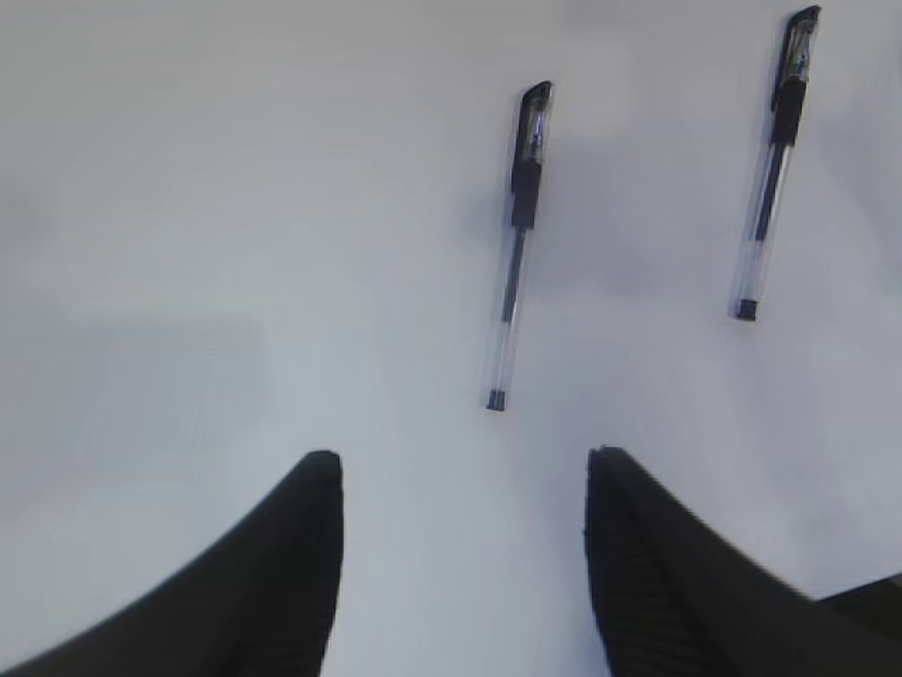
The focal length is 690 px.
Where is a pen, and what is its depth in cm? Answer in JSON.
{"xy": [537, 99], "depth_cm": 31.9}
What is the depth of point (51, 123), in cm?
31.8
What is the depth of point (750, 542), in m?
0.305
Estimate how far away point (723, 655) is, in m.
0.064
